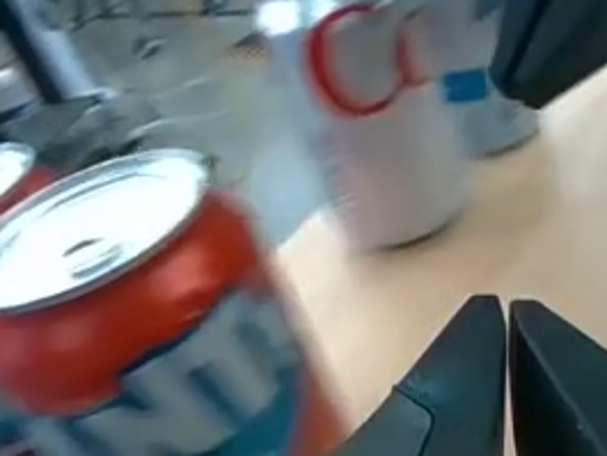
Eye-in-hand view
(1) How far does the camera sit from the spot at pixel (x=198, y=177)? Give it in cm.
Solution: 17.0
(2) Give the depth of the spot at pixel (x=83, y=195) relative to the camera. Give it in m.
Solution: 0.180
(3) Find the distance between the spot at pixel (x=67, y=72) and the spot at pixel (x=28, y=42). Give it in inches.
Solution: 7.4
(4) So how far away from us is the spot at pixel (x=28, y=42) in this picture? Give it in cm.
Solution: 331.6
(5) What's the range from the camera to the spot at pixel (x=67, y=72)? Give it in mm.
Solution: 3408
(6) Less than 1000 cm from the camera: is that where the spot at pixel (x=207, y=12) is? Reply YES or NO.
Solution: YES
